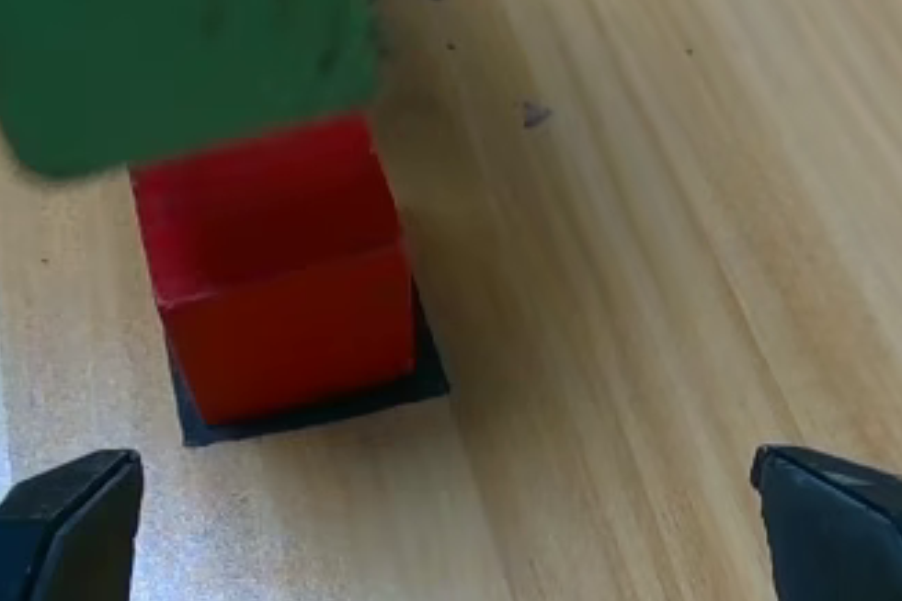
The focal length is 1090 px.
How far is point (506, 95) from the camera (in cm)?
23.1
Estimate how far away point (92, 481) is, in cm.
11.3
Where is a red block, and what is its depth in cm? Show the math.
Location: (279, 268)
Edge pixels: (157, 304), (402, 239)
Apparent size = sqrt((402 - 157)^2 + (304 - 239)^2) = 253 px
True size ≈ 3.9 cm
Depth = focal length * true size / apparent size = 1090 * 3.9 / 253 = 16.8 cm
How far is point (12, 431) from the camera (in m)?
0.199
